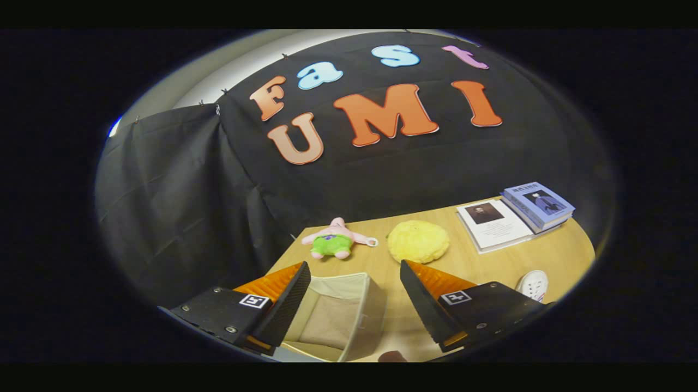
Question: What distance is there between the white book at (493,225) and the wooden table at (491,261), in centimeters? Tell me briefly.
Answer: Around 15.9 cm, point to point.

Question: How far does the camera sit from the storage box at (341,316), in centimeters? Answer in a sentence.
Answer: It's 35.0 cm away.

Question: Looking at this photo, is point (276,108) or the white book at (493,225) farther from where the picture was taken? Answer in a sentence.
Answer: That's point (276,108).

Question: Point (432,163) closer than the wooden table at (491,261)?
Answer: no

